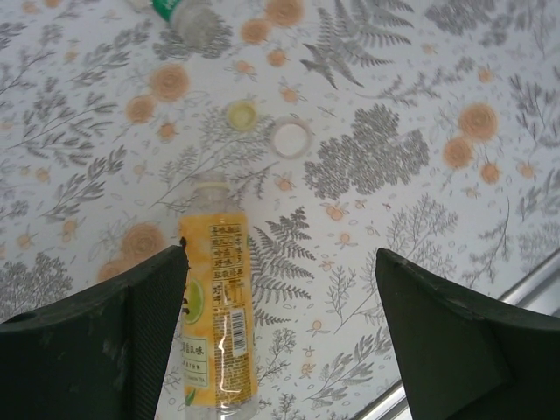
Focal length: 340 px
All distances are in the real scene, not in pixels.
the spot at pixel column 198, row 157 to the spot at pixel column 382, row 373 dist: 0.280 m
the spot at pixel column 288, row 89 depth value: 0.359 m
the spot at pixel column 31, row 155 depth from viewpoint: 0.352 m
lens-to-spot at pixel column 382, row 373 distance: 0.326 m
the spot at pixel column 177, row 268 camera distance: 0.134 m
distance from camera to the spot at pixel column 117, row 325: 0.089 m
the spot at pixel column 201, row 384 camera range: 0.268 m
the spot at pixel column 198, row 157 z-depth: 0.351 m
